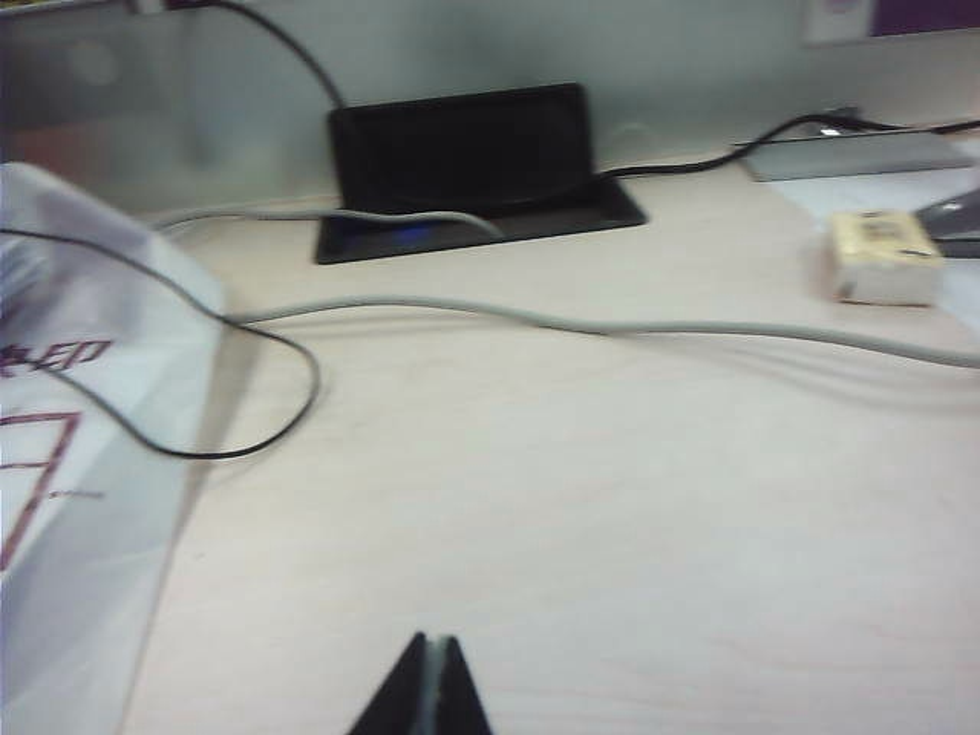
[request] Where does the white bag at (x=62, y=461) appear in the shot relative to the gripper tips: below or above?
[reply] Above
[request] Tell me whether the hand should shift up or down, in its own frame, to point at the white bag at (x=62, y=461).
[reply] Down
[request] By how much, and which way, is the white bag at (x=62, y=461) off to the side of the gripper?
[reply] Left by 19.2 centimetres
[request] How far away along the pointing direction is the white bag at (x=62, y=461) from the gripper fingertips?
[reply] Roughly 19.0 centimetres
